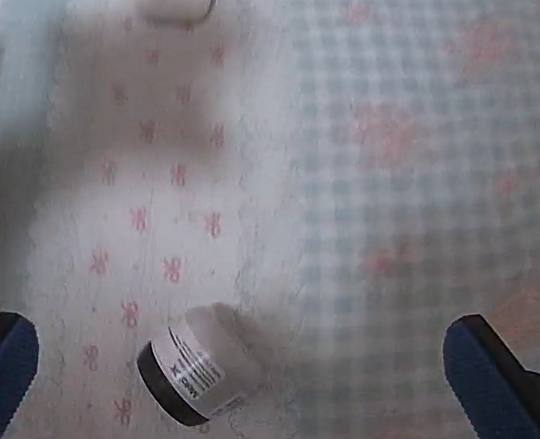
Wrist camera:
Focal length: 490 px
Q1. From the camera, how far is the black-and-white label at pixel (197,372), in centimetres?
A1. 21.9 centimetres.

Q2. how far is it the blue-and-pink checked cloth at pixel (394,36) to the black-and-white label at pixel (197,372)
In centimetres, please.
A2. 24.8 centimetres.

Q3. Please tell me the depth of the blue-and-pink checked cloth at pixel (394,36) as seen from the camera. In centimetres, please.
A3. 30.9 centimetres.

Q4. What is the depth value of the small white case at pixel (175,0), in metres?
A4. 0.325 metres.

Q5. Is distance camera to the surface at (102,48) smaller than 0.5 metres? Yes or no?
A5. Yes.

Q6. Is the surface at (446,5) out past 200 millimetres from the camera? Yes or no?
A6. Yes.

